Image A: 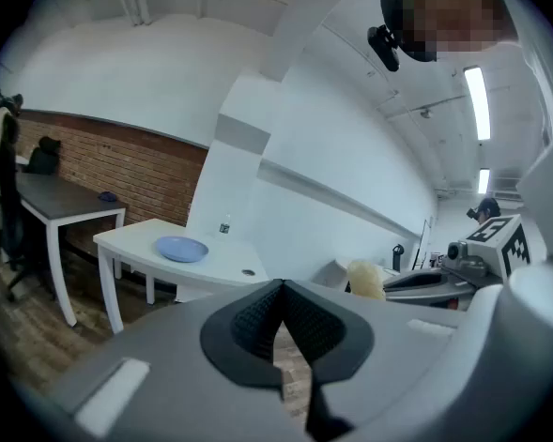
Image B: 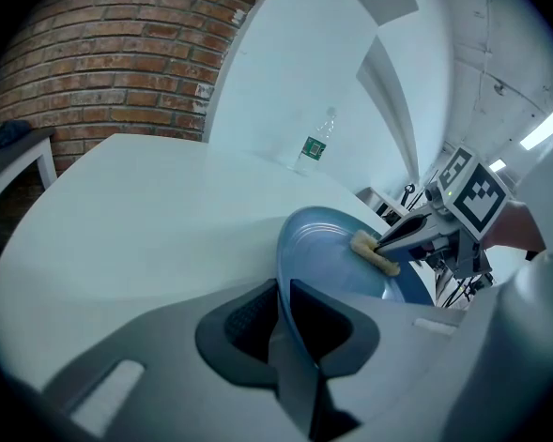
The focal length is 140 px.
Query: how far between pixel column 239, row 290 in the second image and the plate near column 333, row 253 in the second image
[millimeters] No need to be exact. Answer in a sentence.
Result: The straight-line distance between pixel column 239, row 290 in the second image and the plate near column 333, row 253 in the second image is 118 millimeters.
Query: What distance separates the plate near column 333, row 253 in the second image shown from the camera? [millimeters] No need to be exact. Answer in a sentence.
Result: Relative to the camera, the plate near column 333, row 253 in the second image shown sits at a depth of 169 millimeters.
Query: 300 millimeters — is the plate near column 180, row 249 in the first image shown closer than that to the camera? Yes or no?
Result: no
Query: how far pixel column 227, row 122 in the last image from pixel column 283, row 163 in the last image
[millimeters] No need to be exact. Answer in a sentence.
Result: Measured in 3D, the distance from pixel column 227, row 122 in the last image to pixel column 283, row 163 in the last image is 218 millimeters.
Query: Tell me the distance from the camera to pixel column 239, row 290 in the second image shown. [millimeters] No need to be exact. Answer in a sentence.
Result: Pixel column 239, row 290 in the second image shown is at a depth of 123 millimeters.
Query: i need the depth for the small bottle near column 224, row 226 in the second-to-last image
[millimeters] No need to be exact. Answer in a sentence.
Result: Relative to the camera, the small bottle near column 224, row 226 in the second-to-last image sits at a depth of 960 millimeters.
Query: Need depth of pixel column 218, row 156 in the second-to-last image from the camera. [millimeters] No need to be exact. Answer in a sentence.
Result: The distance from the camera to pixel column 218, row 156 in the second-to-last image comes out to 962 millimeters.
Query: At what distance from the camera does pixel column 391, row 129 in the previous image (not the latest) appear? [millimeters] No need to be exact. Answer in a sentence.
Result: The z-distance from the camera to pixel column 391, row 129 in the previous image (not the latest) is 1424 millimeters.
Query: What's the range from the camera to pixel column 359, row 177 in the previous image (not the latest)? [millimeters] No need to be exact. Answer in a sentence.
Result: The camera is separated from pixel column 359, row 177 in the previous image (not the latest) by 1391 millimeters.
